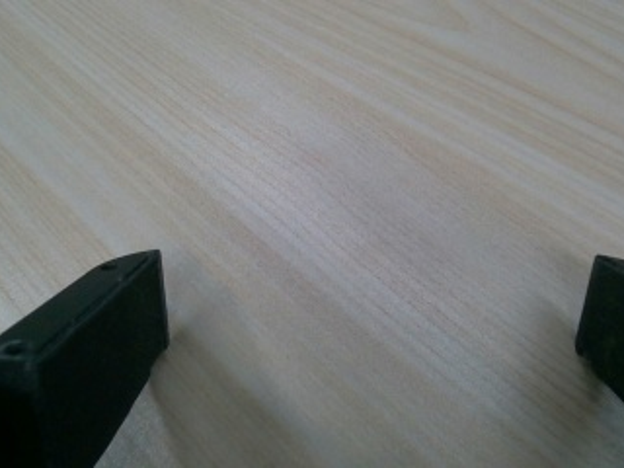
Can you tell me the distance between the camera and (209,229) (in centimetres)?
11.1

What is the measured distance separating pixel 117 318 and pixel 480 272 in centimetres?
8.1

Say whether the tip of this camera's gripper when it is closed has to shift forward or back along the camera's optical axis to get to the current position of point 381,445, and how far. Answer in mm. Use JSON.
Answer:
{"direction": "back", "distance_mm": 25}

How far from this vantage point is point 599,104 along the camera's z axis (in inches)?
4.98

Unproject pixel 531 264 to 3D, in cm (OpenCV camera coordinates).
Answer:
(5.5, 0.8, 10.4)

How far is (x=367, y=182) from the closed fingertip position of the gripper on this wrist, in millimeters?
21

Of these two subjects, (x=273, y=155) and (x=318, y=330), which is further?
(x=273, y=155)

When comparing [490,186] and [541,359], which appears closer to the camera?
[541,359]

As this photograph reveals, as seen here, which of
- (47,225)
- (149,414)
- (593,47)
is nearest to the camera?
(149,414)

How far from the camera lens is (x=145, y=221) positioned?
0.113 metres

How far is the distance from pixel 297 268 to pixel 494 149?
0.067 m

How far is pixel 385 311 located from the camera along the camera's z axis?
0.327ft

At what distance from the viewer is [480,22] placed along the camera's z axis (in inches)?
5.71

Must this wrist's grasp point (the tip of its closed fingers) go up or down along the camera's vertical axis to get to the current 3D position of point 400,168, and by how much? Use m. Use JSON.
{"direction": "up", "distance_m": 0.025}

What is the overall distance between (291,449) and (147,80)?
11.6 centimetres

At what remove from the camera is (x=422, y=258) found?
0.105 m

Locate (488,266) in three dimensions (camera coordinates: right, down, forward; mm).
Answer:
(44, 8, 104)

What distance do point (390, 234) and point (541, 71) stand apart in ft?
0.261

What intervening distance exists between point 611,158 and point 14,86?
183 mm

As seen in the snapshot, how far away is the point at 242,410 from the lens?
0.091 m

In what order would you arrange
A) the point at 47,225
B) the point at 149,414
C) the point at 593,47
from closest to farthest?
the point at 149,414 → the point at 47,225 → the point at 593,47

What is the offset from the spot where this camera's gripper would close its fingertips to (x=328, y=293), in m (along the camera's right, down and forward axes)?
(-0.009, 0.008, -0.010)

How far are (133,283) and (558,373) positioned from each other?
9.0 centimetres

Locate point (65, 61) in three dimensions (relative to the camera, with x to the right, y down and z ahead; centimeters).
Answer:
(-8.1, -5.7, 14.2)

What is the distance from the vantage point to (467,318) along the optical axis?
0.322ft

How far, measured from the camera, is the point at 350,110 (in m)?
0.128

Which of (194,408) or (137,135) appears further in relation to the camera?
(137,135)
